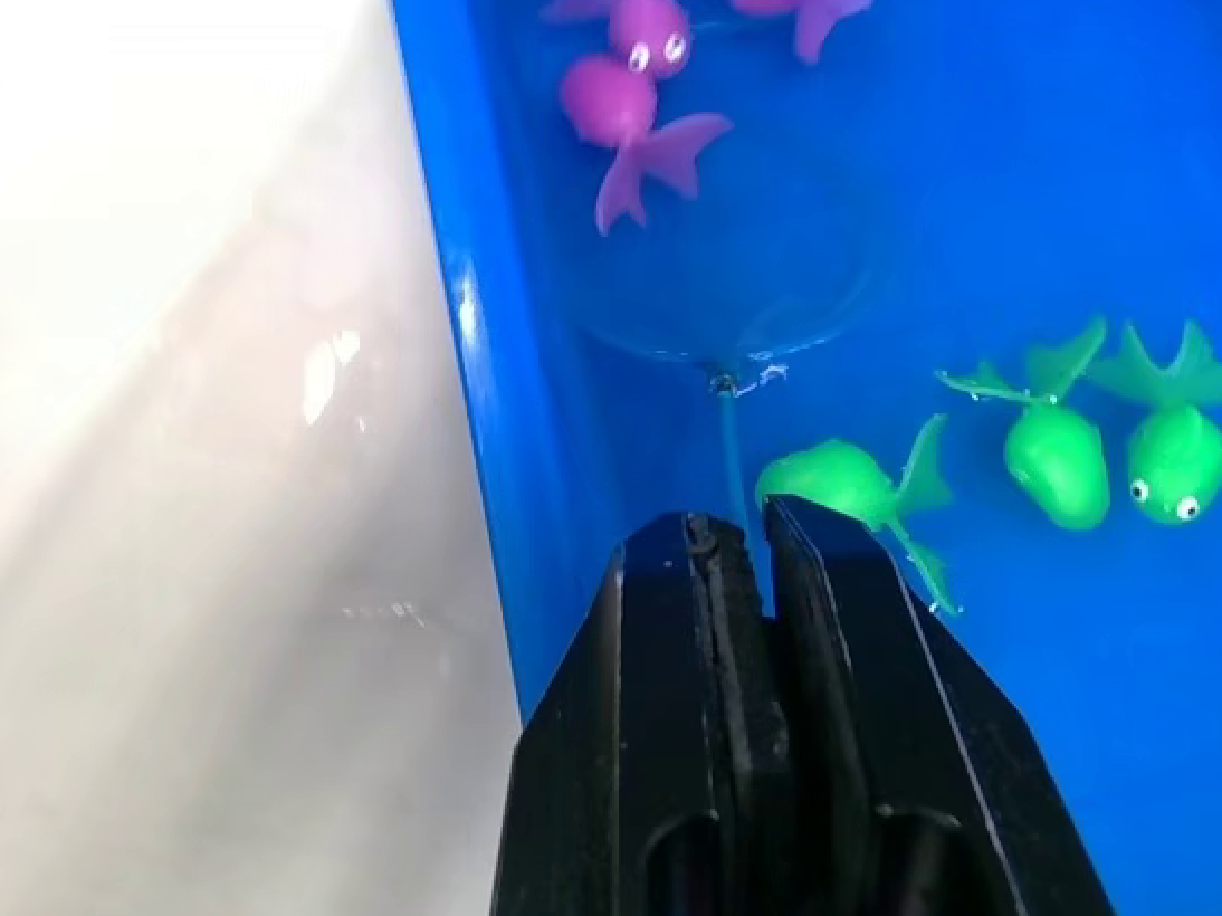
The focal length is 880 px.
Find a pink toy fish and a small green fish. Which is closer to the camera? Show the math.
Pink toy fish: at (608, 101), depth ~ 18.0 cm
Small green fish: at (1055, 463), depth ~ 15.4 cm
Compare the depths: 15.4 < 18.0
Closer to the camera: small green fish
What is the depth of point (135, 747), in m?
0.177
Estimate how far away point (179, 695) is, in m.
0.180
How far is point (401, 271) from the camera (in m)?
0.202
